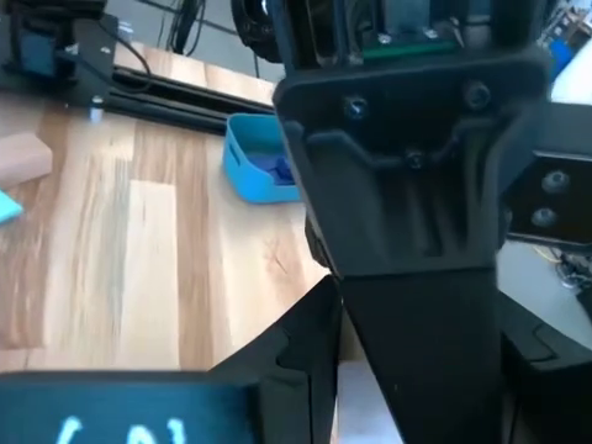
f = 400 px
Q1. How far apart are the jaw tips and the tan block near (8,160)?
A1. Looks like 39 cm.

